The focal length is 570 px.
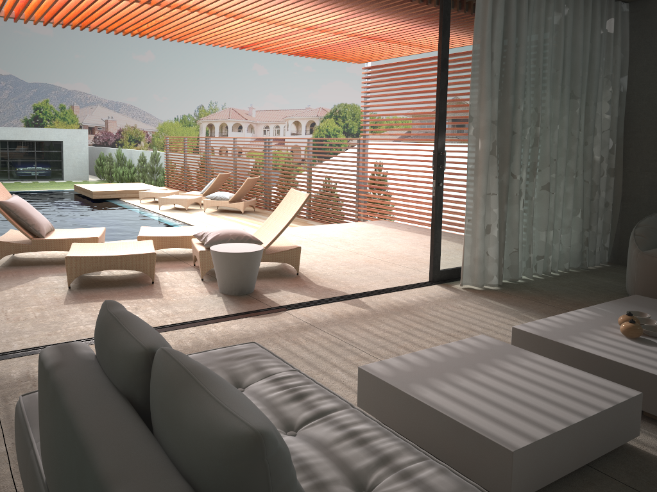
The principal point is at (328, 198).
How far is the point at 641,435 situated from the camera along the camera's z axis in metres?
2.63

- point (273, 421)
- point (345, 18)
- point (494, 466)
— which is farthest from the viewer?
point (345, 18)

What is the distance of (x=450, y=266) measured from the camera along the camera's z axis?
561 centimetres

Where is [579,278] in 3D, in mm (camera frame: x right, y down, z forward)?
(2561, 816, 5781)

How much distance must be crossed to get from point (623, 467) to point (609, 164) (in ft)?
15.4

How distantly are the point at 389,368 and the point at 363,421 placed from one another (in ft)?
2.85

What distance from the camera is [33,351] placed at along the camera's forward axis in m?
3.49

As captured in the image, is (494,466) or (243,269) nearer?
(494,466)

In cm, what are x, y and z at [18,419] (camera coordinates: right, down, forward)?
(-108, 77, 198)

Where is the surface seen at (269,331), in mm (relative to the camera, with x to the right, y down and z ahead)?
(-415, 931, 3961)

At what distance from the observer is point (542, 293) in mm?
5140

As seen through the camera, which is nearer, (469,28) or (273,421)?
(273,421)

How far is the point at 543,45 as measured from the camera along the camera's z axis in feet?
18.0

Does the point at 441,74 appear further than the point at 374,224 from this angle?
No

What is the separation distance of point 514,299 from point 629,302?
3.51ft

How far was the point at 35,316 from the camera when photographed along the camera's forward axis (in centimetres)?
426

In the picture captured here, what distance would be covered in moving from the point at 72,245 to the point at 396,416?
13.7 feet

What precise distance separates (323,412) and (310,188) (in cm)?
1021

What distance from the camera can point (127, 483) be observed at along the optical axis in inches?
37.4

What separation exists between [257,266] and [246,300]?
355mm

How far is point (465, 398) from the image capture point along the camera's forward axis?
2.41 metres

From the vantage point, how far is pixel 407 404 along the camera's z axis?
245cm

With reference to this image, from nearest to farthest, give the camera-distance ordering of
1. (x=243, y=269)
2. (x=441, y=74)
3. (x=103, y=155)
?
(x=243, y=269), (x=441, y=74), (x=103, y=155)
